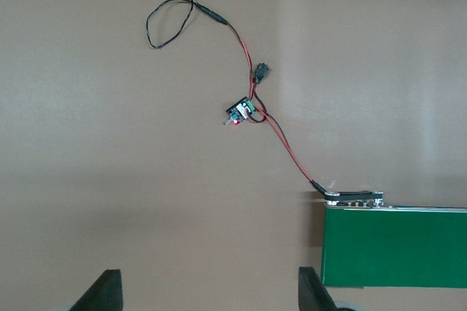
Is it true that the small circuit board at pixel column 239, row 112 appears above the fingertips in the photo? Yes.
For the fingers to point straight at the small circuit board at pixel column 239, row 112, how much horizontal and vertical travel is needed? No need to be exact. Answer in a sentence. Move the gripper 3cm to the right and 12cm up.
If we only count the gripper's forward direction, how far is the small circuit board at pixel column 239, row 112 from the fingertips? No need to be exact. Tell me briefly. Looks like 43cm.
